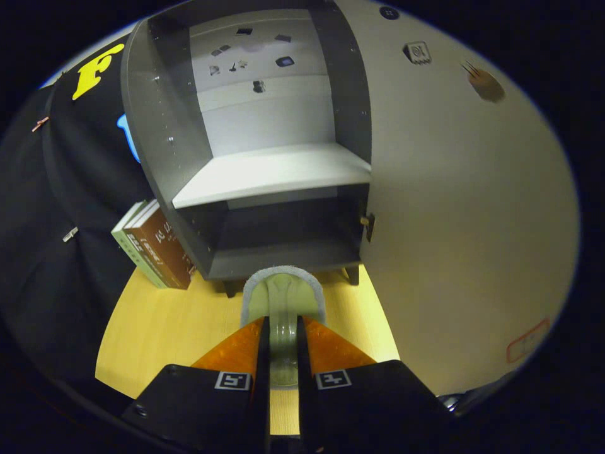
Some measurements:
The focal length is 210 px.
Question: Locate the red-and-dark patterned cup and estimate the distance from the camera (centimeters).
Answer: This photo doesn't show any red-and-dark patterned cup.

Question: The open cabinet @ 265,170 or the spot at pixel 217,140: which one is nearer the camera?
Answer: The open cabinet @ 265,170

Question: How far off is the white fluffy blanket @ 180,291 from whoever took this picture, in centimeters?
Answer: No white fluffy blanket in view, so I can't say.

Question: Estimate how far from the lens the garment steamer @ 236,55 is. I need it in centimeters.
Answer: I can't tell, because I don't see any garment steamer.

